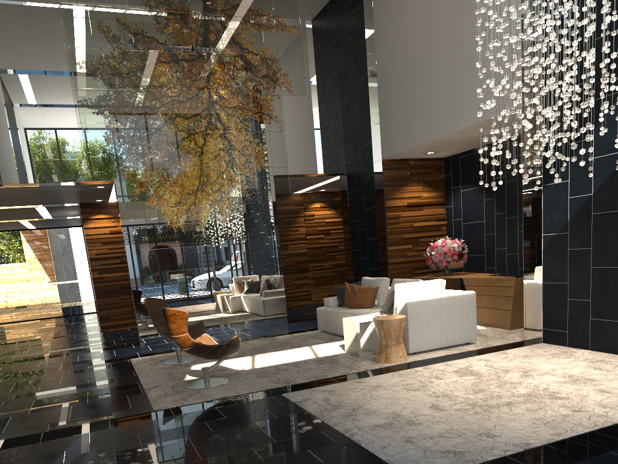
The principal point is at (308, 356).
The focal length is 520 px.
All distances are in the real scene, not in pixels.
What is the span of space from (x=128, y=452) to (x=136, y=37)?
671 cm

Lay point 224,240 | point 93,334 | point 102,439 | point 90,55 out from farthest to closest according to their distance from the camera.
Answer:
1. point 93,334
2. point 224,240
3. point 90,55
4. point 102,439

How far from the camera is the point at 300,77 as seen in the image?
28.6ft

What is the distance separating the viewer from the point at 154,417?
4774 millimetres

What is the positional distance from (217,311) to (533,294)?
5550mm

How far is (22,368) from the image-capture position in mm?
8016

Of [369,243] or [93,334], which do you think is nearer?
[369,243]

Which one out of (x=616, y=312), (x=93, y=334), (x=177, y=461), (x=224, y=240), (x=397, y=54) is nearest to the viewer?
(x=177, y=461)

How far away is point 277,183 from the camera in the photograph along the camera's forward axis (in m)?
8.83

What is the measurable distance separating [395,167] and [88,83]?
5022 millimetres

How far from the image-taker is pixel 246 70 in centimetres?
836

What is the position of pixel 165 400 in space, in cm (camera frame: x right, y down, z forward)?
(-146, 44, 529)

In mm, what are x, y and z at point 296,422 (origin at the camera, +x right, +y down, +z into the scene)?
(-107, 537, 4274)

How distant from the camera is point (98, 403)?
17.9ft

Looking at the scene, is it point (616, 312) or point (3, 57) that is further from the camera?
point (3, 57)

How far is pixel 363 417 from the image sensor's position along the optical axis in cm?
421

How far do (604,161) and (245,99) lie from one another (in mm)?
5551

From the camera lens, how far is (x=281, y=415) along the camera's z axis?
4481mm

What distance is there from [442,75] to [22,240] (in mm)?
13992

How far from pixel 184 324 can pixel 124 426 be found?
4.28ft

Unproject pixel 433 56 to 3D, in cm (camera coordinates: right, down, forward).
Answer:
(176, -427, 740)

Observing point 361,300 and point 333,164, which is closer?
point 361,300

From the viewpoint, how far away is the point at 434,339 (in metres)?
6.42
